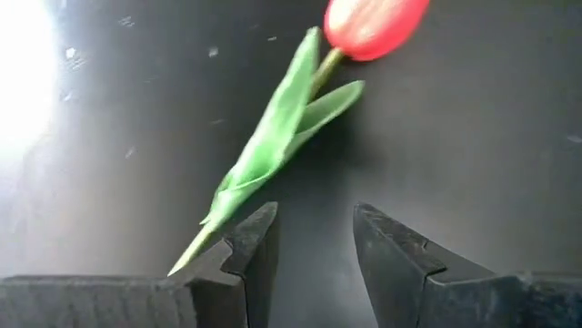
Checking pixel (x=399, y=118) against pixel (x=560, y=299), the farther from the camera turns out to be pixel (x=399, y=118).
In camera coordinates, pixel (x=461, y=148) has a depth of 14.0 cm.
Measured from the camera, pixel (x=245, y=46) is 14.2 cm away.
